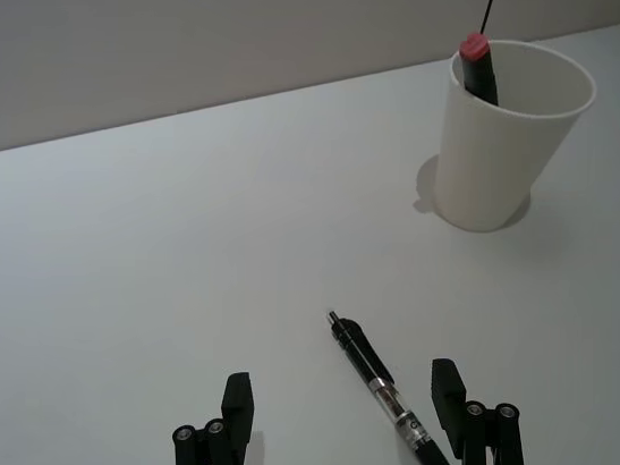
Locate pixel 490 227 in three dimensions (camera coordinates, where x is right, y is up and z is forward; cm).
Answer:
(13.8, 0.4, 33.7)

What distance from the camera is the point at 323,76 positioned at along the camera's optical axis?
1.583ft

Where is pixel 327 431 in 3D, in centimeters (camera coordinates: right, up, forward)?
(1.0, -11.2, 24.7)

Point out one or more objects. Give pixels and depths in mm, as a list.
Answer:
- white pen holder (510, 140): 260 mm
- red-tipped black pen (482, 67): 241 mm

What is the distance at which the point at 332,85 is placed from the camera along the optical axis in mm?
470

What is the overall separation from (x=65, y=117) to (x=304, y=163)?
227 mm

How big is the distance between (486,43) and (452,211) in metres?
0.134

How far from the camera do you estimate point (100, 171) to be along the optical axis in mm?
374

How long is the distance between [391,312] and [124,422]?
0.174 meters

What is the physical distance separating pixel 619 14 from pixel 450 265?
48.5 centimetres

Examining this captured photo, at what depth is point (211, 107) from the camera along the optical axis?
1.514ft

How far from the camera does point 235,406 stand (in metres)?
0.159

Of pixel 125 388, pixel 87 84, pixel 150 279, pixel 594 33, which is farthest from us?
pixel 594 33

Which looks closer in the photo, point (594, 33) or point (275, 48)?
point (275, 48)

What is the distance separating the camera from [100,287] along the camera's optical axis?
0.302 meters

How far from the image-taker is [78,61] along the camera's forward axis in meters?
0.387

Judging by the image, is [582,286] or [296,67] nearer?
[582,286]

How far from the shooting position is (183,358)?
272mm
